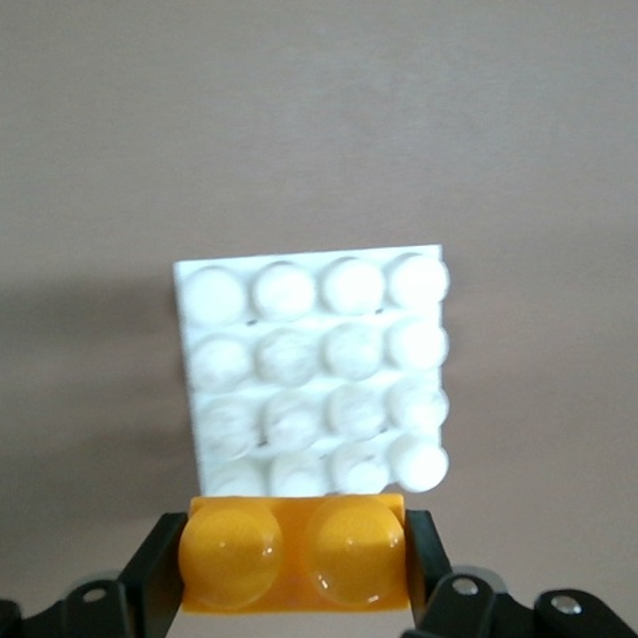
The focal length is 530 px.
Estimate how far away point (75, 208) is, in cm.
23.1
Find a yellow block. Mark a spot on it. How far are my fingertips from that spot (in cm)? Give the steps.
Where the fingertips would meet: at (297, 533), depth ≈ 16.4 cm
Yellow block: at (258, 553), depth ≈ 13.8 cm
Ahead = object depth - fingertip depth = 13.8 - 16.4 = -2.6 cm
Right of the fingertips ≈ -0.8 cm
Down from the fingertips ≈ -0.5 cm
Distance = √(ahead² + right² + down²) = √((-2.6)² + (-0.8)² + (-0.5)²) = 2.8 cm
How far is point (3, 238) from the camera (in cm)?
22.8
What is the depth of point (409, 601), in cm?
13.9
